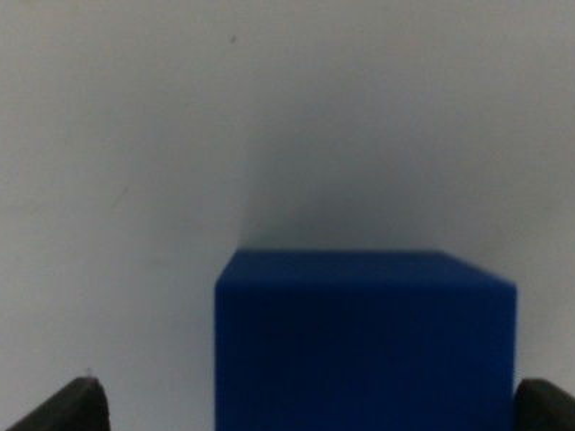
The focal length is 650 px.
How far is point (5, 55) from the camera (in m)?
0.155
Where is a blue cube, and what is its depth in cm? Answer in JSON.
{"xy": [365, 335], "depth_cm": 10.8}
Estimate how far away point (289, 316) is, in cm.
10.8
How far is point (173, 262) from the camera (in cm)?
15.9
